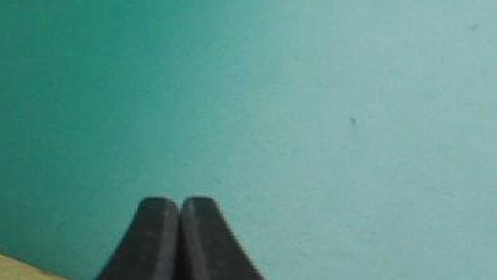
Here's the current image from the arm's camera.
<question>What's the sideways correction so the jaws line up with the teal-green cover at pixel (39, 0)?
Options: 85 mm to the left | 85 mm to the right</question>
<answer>85 mm to the left</answer>
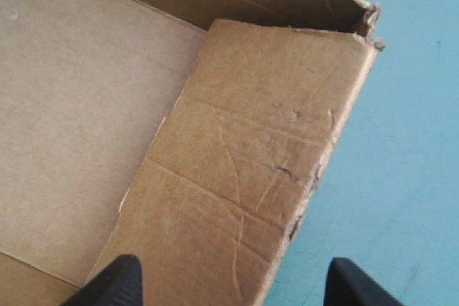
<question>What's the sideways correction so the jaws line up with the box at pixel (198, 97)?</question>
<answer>18 mm to the left</answer>
